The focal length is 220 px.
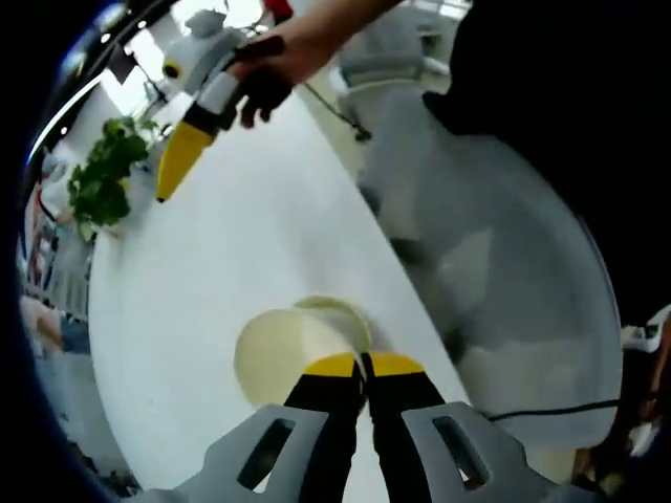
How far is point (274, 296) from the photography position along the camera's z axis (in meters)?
0.284

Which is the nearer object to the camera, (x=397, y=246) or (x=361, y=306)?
(x=361, y=306)

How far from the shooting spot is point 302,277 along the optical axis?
287mm

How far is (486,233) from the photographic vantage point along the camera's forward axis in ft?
0.655

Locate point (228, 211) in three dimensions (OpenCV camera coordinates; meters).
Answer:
(-0.234, -0.083, 0.349)

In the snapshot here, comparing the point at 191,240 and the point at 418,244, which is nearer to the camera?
the point at 418,244

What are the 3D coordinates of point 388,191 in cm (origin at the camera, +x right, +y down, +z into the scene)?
(4.1, -8.6, 28.2)

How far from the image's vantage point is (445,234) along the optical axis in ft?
0.794

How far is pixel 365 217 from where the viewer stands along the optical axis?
0.303m

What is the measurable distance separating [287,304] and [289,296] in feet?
0.038

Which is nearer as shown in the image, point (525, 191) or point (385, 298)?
point (525, 191)

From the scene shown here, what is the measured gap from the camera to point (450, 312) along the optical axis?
10.16 inches

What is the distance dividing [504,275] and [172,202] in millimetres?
663

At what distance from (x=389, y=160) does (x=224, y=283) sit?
0.974ft

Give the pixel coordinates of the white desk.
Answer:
(210, 272)

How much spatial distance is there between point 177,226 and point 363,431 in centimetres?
50.8

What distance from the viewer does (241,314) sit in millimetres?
281

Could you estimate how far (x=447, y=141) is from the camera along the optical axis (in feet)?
0.626
